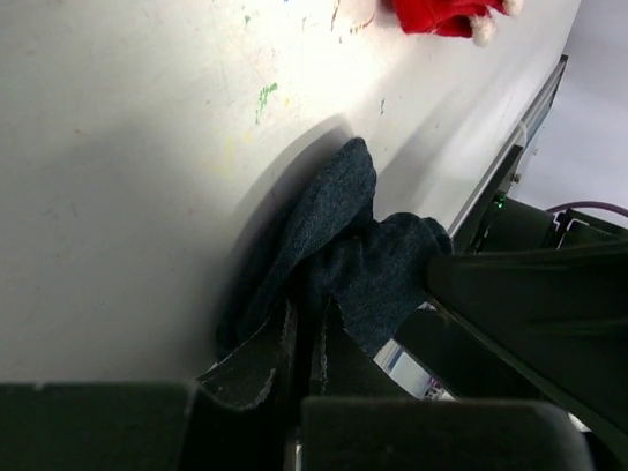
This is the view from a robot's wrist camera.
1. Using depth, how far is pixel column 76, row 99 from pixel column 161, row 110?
16 millimetres
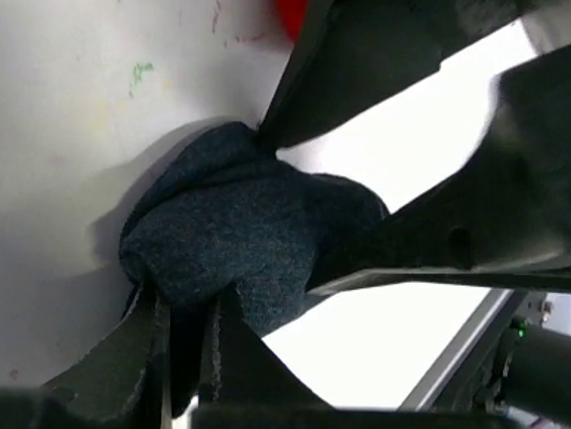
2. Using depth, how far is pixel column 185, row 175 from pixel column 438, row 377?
269 millimetres
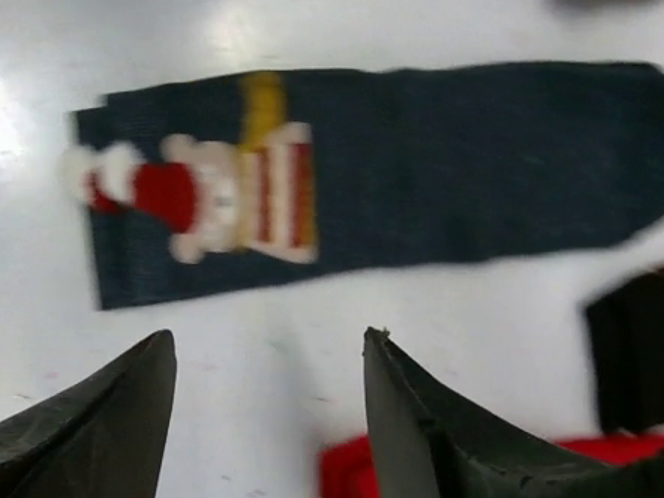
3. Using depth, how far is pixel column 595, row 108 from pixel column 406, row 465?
208 millimetres
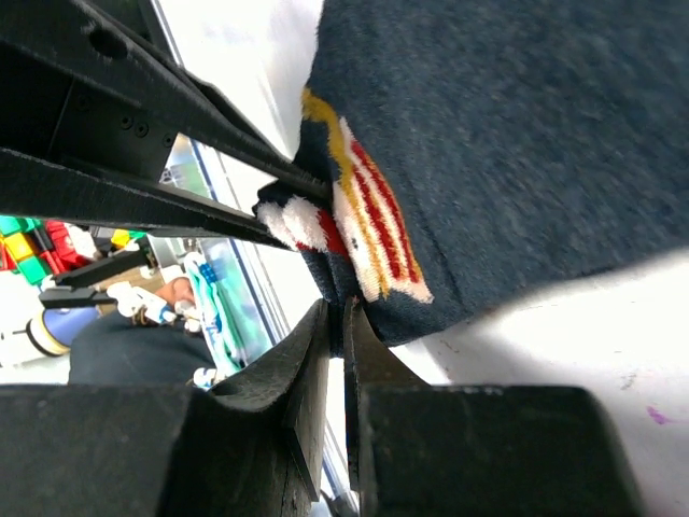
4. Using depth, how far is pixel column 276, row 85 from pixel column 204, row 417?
171 millimetres
